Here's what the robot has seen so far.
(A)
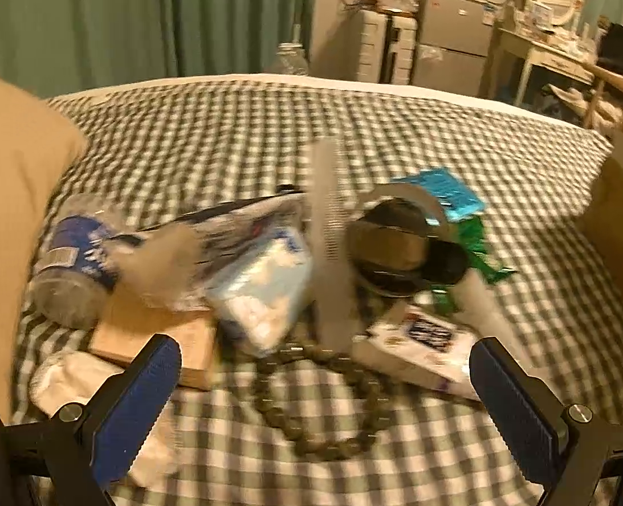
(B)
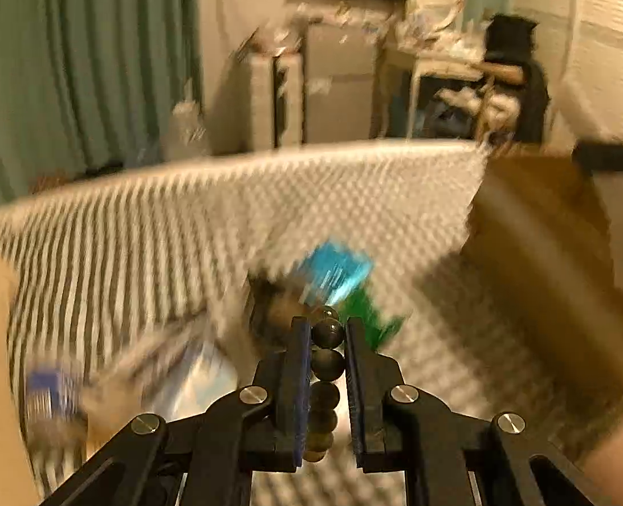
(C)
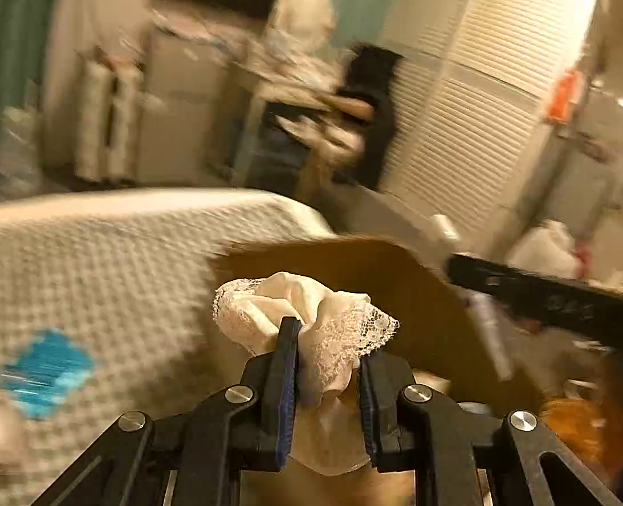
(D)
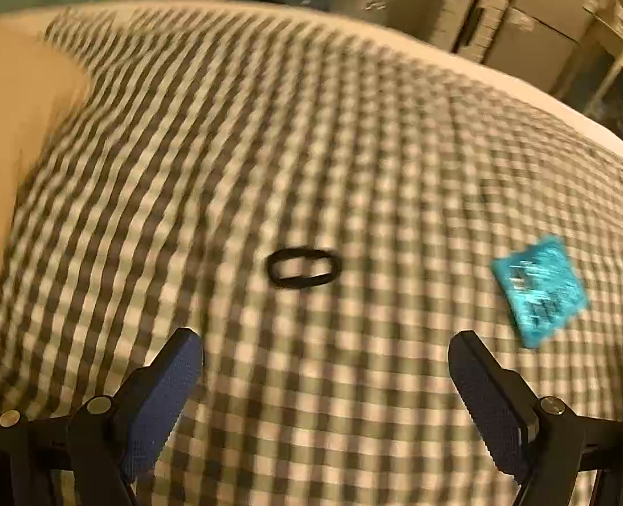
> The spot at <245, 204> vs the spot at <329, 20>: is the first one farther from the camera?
No.
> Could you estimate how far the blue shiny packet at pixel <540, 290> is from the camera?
21.2 centimetres.
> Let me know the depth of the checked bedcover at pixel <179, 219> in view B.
47.8 centimetres.
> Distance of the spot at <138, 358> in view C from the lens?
34.0 centimetres.
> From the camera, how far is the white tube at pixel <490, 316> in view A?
21.5 centimetres.
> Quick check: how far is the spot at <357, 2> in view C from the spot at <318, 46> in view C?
48.6 centimetres.
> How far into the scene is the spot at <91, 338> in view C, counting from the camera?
33.1 centimetres.
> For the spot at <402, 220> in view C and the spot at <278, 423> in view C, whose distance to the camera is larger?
The spot at <402, 220> in view C.
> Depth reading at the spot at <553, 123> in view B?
190.4 centimetres.
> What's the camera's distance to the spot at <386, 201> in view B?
52.5 centimetres.
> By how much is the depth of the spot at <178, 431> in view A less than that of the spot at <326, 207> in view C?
200.0 centimetres.
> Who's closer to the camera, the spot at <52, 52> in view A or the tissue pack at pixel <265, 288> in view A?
The tissue pack at pixel <265, 288> in view A.
